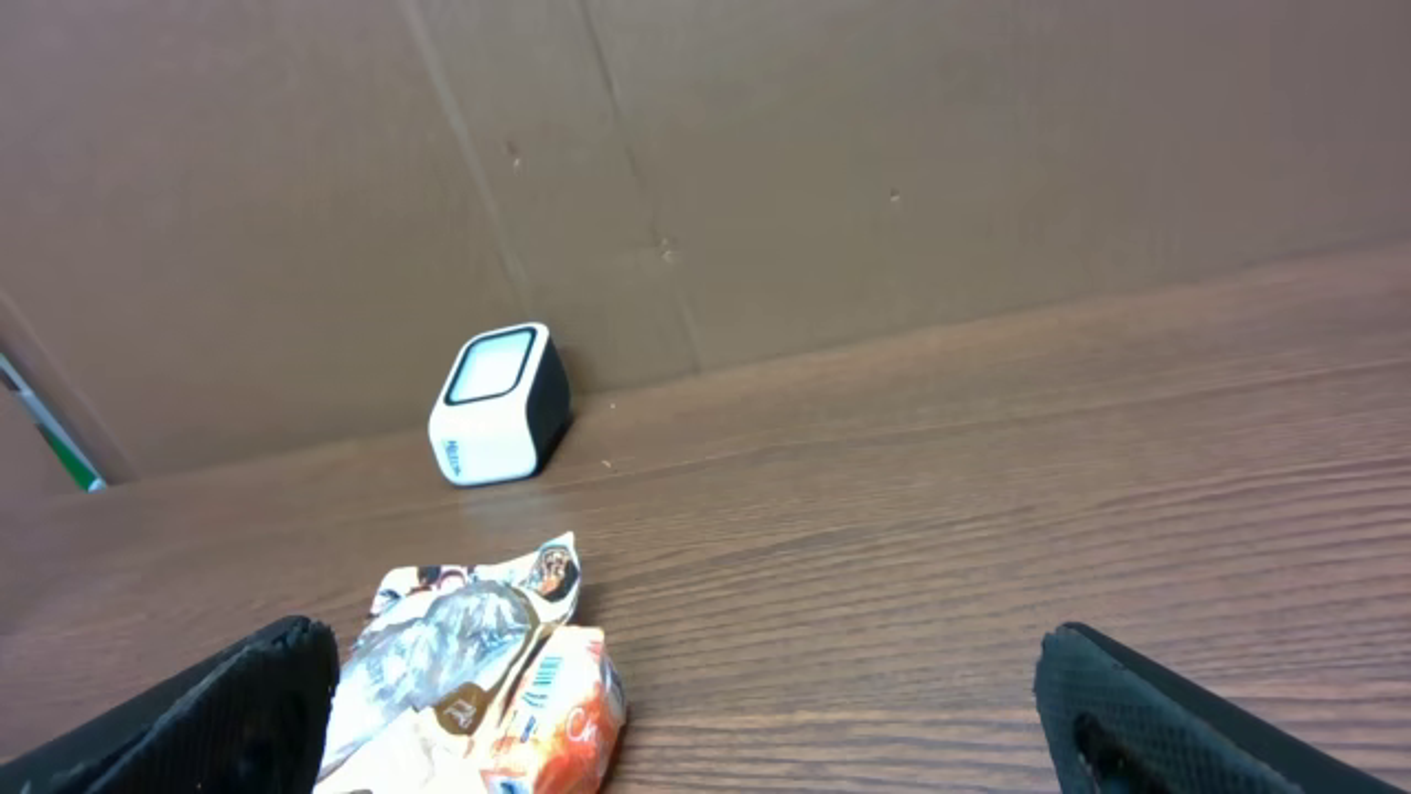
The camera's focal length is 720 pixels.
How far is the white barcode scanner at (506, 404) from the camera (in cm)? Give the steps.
Actual size ≈ 12.3 cm
Opposite edges: (428, 424), (569, 389)
Size in pixels = √((569 - 428)² + (424 - 389)²) = 145 px
Distance = focal length × actual size / size in pixels = 720 × 12.3 / 145 = 61.1 cm
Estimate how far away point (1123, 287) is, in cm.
56.5
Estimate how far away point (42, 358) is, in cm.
82.4
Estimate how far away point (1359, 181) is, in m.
0.50
